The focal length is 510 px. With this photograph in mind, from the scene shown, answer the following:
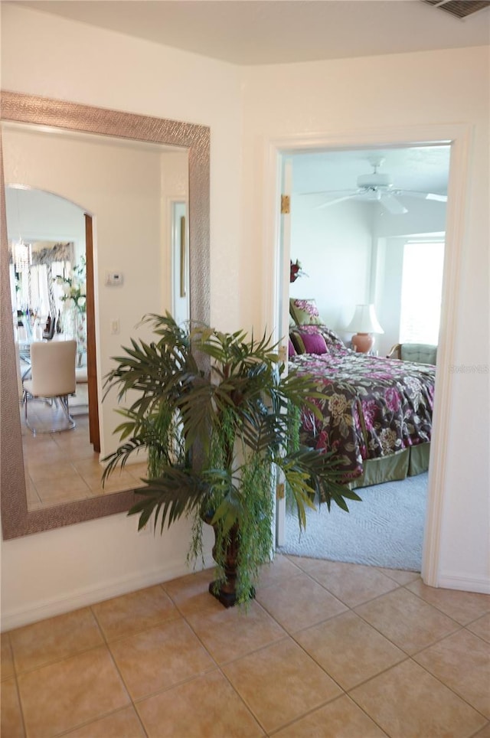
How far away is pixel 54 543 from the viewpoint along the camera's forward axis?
7.23 feet

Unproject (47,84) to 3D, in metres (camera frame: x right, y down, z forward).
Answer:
(-0.76, -1.10, 1.97)

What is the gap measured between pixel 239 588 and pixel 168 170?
73.4 inches

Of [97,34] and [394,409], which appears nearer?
[97,34]

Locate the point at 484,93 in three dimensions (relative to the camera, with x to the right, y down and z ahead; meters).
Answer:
(1.03, -1.18, 2.20)

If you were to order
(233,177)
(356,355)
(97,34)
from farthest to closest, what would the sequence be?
(356,355) → (233,177) → (97,34)

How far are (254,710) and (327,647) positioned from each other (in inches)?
17.1

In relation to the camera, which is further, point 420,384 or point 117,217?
point 420,384

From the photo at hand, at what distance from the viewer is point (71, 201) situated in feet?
6.93

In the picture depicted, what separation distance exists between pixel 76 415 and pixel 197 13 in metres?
1.67

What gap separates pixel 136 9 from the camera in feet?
6.13

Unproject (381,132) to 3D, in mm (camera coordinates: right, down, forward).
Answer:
(613, -1059, 2295)

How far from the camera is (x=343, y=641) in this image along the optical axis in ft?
6.89

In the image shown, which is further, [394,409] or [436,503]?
[394,409]

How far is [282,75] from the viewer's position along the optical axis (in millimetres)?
2365

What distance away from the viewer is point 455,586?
8.16ft

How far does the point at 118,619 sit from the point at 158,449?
0.77 metres

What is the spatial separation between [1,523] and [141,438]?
0.65 meters

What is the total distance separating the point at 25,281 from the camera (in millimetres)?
2020

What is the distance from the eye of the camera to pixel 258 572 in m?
2.44

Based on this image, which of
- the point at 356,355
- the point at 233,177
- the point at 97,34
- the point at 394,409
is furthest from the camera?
the point at 356,355

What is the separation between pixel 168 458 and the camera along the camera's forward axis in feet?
7.22

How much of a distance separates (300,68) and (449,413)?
173 cm
